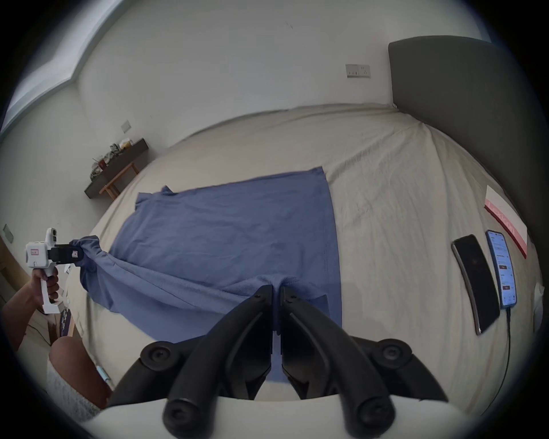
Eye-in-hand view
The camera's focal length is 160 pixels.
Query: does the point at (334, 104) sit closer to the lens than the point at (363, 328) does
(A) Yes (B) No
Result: B
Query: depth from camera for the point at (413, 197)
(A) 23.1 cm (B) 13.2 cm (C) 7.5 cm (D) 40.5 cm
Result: A
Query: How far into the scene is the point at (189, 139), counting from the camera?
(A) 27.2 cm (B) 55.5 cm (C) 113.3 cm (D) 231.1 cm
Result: C
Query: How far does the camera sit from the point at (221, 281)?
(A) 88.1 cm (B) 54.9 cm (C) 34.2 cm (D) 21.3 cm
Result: D
